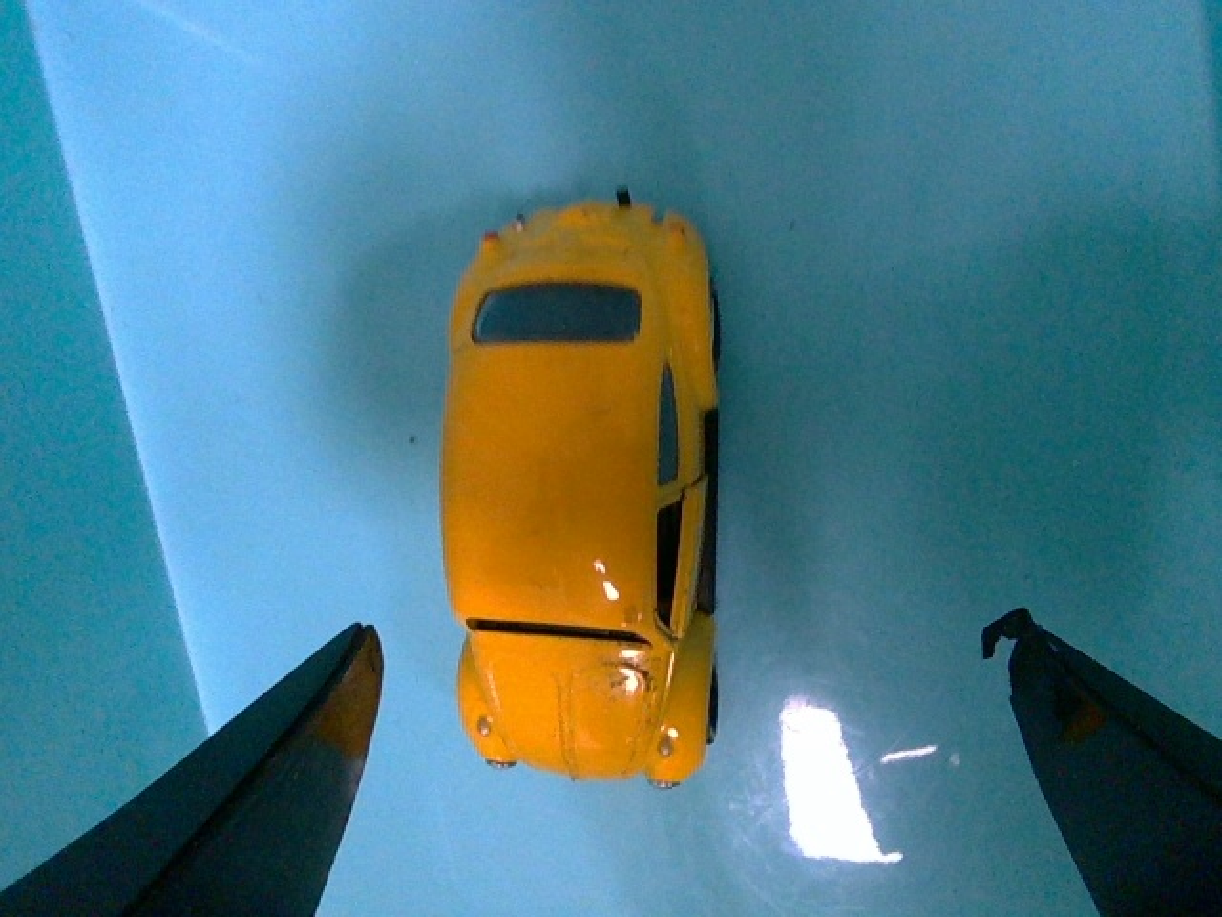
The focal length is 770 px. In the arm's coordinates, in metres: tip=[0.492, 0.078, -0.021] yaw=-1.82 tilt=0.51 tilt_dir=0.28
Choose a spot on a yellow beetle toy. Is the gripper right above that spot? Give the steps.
Yellow beetle toy: at (577, 488)
Spot straight below the gripper: (696, 598)
Error right in the image ≈ -0.017 m
Error up in the image ≈ 0.017 m
Image right, in the arm's axes = (cos(yaw), sin(yaw)) = (cos(-1.82), sin(-1.82)) = (-0.247, -0.969)
Image up, in the arm's axes = (-sin(yaw), cos(yaw)) = (0.969, -0.247)
Move = error right × image right + error up × image up = -0.017 × (-0.247, -0.969) + 0.017 × (0.969, -0.247) = (0.021, 0.012) m
Goal = tip + move = (0.492, 0.078) + (0.021, 0.012) = (0.513, 0.090) m
Distance to move = √(0.021² + 0.012²) = 0.024 m
Lined up (within 0.02 m)? 0.024 ≥ 0.02, so no
